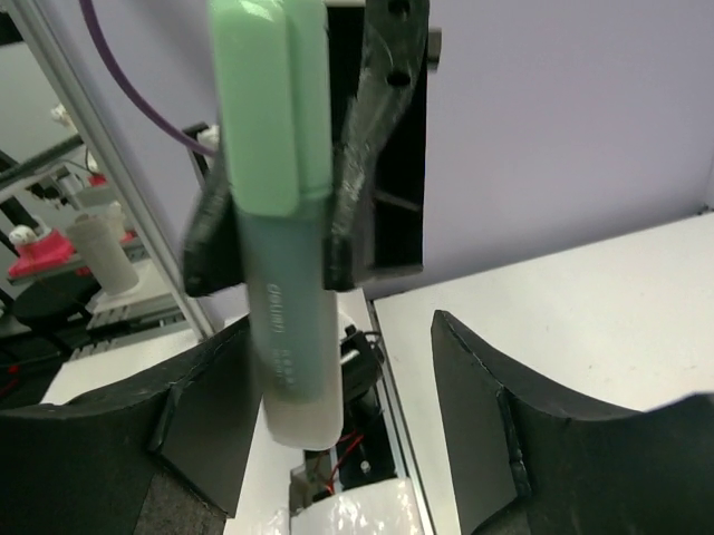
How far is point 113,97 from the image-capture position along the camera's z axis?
0.614m

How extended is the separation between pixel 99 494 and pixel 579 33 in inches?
31.56

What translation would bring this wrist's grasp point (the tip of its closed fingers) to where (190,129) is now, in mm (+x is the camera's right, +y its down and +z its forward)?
(-185, -164, 320)

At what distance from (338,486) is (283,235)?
1.656ft

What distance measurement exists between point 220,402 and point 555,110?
2.517 ft

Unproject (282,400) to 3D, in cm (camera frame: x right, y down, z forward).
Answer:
(-2.4, 3.9, 12.4)

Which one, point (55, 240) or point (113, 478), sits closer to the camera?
point (113, 478)

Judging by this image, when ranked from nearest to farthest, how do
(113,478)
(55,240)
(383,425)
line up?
(113,478), (383,425), (55,240)

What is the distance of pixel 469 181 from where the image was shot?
764mm

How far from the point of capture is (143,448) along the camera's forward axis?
0.066 meters

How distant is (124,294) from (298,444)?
1052mm

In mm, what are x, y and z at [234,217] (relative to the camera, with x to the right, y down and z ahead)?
(-31, -11, 103)

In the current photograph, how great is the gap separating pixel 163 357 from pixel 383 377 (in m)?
0.422

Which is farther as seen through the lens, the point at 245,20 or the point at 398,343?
the point at 398,343

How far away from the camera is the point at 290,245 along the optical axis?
0.336 ft

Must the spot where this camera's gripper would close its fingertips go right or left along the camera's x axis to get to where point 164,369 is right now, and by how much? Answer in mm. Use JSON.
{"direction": "left", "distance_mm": 37}

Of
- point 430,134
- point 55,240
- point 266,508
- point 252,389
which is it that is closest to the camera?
point 252,389

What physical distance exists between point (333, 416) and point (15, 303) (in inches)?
72.44

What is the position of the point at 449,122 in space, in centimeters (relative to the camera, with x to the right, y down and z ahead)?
(13.2, -22.9, 70.4)

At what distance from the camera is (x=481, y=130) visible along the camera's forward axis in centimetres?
71.9

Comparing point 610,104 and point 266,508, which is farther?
point 610,104

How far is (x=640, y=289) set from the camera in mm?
693

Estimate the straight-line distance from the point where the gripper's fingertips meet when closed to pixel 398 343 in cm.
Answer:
57.5

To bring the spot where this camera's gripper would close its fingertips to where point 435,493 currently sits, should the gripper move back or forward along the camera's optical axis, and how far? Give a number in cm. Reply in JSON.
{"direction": "forward", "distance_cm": 34.9}

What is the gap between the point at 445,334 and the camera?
0.121 metres

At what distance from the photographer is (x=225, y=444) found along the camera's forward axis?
103mm

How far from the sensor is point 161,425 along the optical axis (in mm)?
72
